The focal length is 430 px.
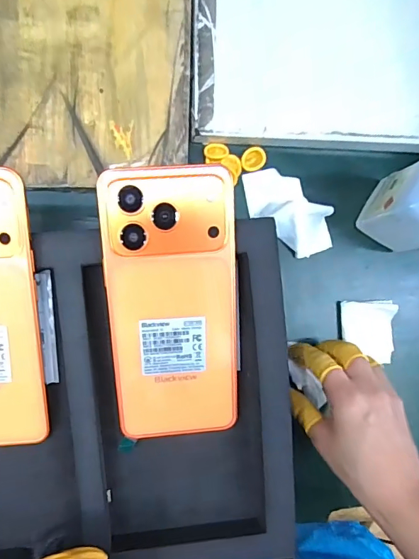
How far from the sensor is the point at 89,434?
0.25m

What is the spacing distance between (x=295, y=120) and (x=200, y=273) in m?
0.21

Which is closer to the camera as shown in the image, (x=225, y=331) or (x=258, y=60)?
(x=225, y=331)

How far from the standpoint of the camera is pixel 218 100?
0.39 metres

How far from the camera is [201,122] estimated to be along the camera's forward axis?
384mm

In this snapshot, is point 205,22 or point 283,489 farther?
point 205,22

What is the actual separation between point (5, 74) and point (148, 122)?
0.412 ft

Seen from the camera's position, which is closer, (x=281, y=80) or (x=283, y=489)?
(x=283, y=489)

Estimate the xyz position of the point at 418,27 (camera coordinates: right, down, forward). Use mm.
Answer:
(183, -219, 428)

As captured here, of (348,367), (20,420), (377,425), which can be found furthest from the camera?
(348,367)

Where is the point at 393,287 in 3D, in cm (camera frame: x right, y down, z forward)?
(18.0, 1.0, 44.0)

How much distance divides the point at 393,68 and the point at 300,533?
553 millimetres

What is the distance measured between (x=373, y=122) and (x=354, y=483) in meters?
0.31

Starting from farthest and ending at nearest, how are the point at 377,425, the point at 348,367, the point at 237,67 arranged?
the point at 237,67
the point at 348,367
the point at 377,425

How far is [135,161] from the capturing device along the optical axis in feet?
1.23

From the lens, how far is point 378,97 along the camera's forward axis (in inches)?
16.28

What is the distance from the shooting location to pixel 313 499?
0.42m

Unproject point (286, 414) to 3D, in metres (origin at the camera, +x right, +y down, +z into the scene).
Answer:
(0.050, 0.088, 0.273)

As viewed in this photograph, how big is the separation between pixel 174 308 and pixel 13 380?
0.11 meters

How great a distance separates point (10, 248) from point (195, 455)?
17.8 centimetres

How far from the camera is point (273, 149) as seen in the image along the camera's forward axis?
40.8cm

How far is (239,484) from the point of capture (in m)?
0.28

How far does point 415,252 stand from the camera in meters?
0.45
